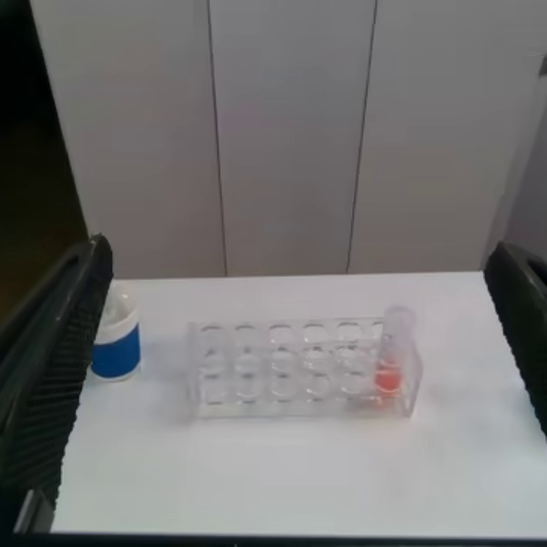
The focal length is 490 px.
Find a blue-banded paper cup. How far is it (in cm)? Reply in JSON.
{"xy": [117, 335], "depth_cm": 51.4}
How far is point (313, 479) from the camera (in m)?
0.46
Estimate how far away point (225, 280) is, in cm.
70.6
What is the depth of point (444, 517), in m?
0.43
